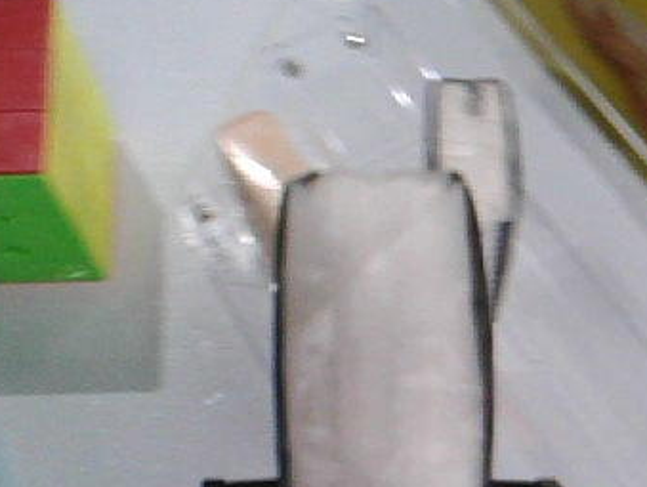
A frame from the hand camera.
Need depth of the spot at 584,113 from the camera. 30.0 cm.
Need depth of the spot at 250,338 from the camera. 42.0 cm.
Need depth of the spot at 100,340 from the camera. 42.0 cm.
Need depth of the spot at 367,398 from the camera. 8.7 cm.
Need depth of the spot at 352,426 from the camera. 8.6 cm.
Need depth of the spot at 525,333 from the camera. 42.0 cm.
